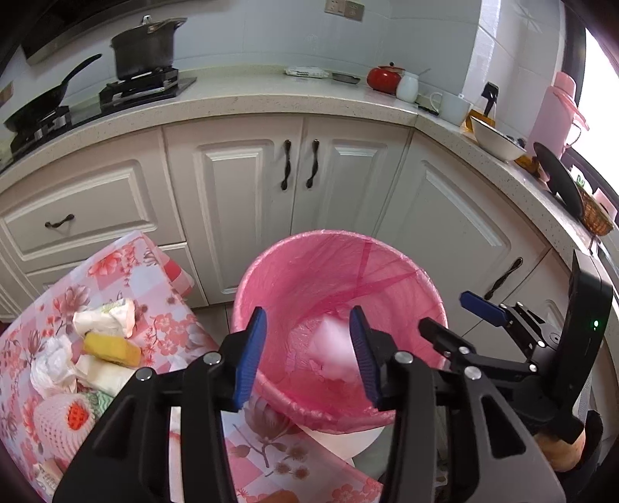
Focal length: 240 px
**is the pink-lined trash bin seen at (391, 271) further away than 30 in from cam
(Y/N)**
N

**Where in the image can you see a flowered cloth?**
(128, 263)

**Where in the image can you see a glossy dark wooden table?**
This photo doesn't show any glossy dark wooden table.

